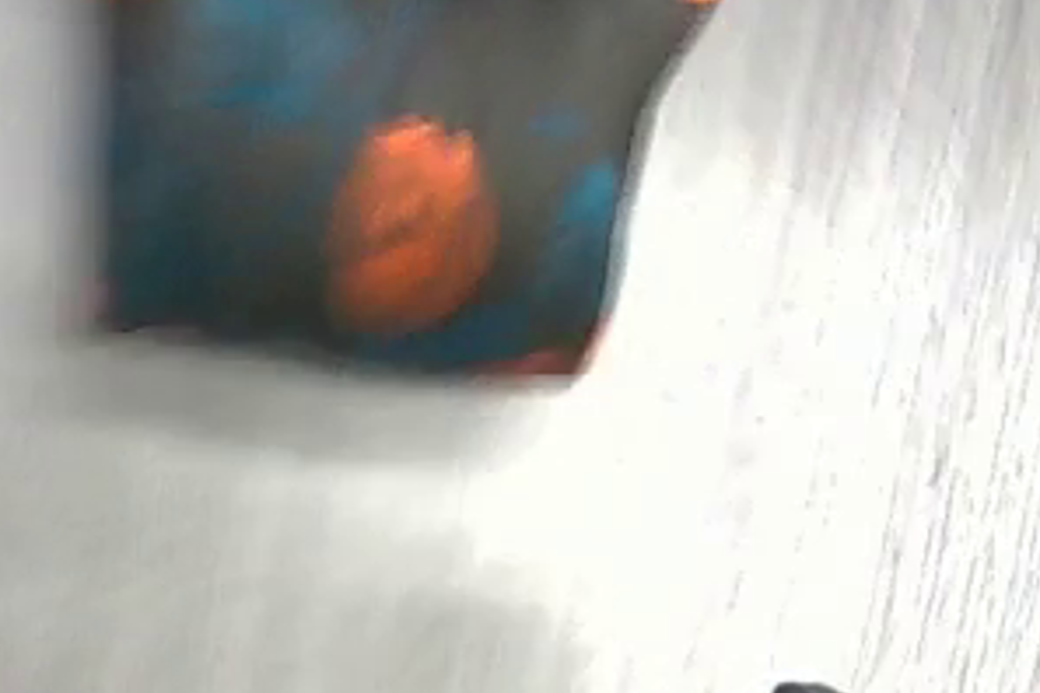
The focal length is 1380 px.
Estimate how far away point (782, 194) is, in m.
0.214
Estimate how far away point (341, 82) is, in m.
0.152
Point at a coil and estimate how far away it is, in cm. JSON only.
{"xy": [397, 75], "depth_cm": 15.2}
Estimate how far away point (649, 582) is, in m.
0.212
